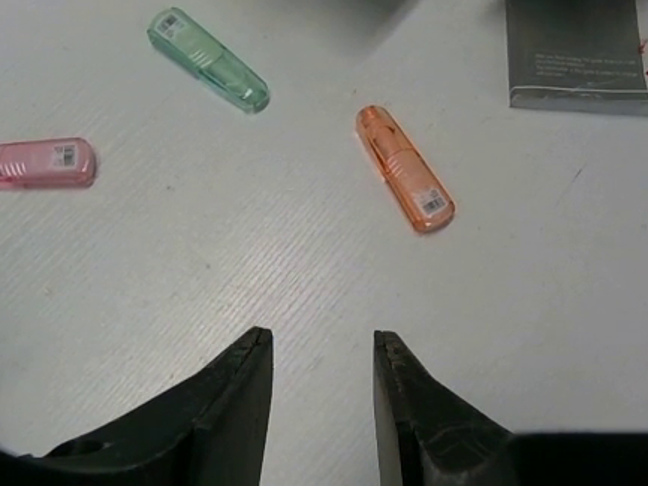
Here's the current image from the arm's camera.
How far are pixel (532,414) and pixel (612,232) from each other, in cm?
roughly 12.4 cm

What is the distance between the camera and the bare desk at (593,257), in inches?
Roughly 13.8 in.

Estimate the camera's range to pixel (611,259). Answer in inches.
13.8 in, roughly.

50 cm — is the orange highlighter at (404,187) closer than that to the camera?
yes

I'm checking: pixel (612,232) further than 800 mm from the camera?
no

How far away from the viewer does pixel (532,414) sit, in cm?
It's roughly 32.1 cm from the lens.

